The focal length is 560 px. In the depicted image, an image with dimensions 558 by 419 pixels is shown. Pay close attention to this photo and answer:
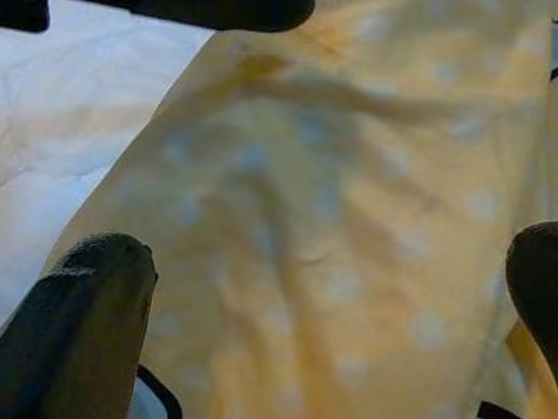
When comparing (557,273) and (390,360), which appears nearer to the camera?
(557,273)

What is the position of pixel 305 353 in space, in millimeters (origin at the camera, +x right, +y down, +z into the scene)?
(9, 48, 186)

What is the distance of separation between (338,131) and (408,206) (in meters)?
0.04

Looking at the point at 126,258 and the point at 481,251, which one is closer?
the point at 126,258

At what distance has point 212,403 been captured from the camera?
20.6 cm

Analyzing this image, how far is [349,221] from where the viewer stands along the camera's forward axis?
0.19m

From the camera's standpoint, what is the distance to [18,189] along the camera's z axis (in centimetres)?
28.6

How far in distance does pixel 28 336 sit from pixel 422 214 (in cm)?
14.2

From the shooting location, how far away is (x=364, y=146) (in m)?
0.19

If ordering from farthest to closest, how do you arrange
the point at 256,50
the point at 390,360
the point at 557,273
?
the point at 256,50 > the point at 390,360 > the point at 557,273

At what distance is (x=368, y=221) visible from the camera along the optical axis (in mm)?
186

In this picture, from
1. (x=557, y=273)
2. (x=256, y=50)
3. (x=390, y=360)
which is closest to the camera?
(x=557, y=273)

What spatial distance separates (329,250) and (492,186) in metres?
0.06

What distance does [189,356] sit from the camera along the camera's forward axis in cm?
20.9

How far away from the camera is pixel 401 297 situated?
178 mm

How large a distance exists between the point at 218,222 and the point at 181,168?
0.077 ft

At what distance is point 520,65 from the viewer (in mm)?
209

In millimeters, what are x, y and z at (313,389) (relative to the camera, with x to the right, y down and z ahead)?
(11, 59, 182)

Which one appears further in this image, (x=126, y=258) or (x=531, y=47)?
(x=531, y=47)

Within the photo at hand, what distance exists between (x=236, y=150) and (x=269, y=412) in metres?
0.09

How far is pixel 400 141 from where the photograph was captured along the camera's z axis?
0.19 metres

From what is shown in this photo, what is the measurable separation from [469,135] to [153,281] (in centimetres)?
13.0

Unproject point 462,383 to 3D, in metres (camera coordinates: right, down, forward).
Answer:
(0.056, 0.054, 0.169)
